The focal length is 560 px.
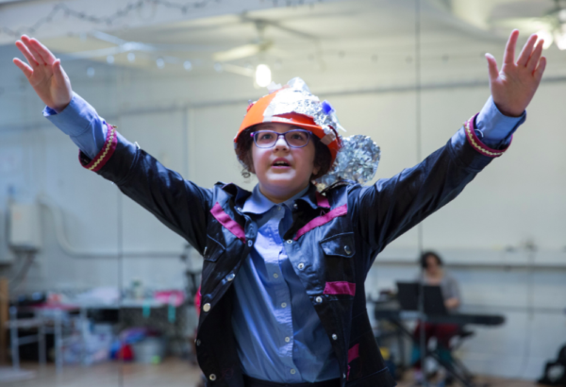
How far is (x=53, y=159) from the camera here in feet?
14.3

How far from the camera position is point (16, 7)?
13.8 feet

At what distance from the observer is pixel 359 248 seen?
1.36 metres

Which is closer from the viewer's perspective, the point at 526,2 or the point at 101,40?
the point at 526,2

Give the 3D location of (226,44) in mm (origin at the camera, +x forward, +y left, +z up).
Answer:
(3703, 370, 980)

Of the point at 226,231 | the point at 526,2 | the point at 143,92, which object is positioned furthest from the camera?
the point at 143,92

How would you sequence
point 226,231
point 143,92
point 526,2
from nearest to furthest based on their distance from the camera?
point 226,231, point 526,2, point 143,92

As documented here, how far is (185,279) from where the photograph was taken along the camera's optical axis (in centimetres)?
388

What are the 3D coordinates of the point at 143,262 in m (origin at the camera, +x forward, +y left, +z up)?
(4.01, 0.99, -0.49)

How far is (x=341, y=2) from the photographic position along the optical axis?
11.2 ft

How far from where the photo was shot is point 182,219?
4.56 feet

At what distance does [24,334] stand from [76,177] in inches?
51.3

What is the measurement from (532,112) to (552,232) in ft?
2.47

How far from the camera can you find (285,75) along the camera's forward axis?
140 inches

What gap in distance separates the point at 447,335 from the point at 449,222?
2.37ft

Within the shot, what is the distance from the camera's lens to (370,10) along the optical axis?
3371 mm

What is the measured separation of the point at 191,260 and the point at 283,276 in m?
2.66

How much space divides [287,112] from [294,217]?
0.84 feet

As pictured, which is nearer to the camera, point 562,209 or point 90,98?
point 562,209

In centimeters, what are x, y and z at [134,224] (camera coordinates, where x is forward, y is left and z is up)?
(404, 107, -22)

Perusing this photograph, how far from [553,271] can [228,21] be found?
8.54ft

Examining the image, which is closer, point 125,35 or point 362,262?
point 362,262

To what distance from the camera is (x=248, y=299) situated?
1334mm
